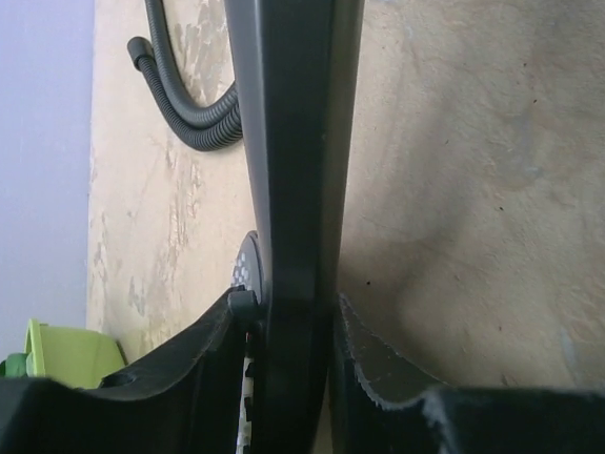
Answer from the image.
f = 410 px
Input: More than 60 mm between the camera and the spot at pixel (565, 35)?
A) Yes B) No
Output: A) Yes
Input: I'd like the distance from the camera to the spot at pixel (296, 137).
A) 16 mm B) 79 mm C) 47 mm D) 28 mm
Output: B) 79 mm
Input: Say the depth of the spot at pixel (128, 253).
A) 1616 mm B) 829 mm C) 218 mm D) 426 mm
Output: D) 426 mm
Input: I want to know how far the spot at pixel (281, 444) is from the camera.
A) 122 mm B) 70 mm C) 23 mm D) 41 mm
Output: A) 122 mm
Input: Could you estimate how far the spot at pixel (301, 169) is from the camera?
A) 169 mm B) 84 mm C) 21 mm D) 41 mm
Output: B) 84 mm
